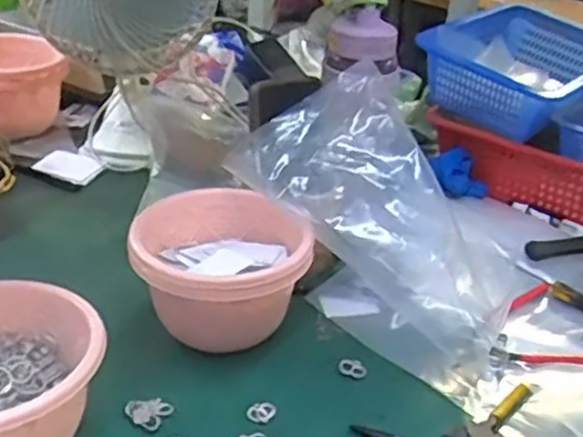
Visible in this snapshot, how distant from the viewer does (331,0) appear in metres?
2.71

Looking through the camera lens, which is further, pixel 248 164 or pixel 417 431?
pixel 248 164

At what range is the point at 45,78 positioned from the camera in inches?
37.96

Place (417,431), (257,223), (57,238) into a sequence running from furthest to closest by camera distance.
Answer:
(57,238) > (257,223) > (417,431)

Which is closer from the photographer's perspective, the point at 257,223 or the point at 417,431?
the point at 417,431

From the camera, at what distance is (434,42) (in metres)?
0.86

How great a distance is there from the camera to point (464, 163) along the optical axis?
884 mm

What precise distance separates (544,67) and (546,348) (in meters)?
0.54

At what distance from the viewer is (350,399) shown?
0.59 meters

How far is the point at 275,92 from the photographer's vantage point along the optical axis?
679mm

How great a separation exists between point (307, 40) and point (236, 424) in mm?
687

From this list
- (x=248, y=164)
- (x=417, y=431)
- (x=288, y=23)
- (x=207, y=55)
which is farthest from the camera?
(x=288, y=23)

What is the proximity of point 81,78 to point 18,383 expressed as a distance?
0.60 metres

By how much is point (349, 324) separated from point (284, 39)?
22.03 inches

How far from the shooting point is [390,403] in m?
0.58

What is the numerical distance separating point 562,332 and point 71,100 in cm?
76.4

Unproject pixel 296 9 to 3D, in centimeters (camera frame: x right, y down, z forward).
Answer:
(1.9, -78.8, 274.6)

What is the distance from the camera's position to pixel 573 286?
2.402 ft

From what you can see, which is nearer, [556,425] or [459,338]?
[556,425]

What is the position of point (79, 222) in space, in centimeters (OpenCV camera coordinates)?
(-22.9, 0.4, 80.3)

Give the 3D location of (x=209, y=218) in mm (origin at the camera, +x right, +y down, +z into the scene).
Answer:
(-76, 0, 683)

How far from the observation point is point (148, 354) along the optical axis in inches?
23.49

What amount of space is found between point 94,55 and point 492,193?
51.0 centimetres
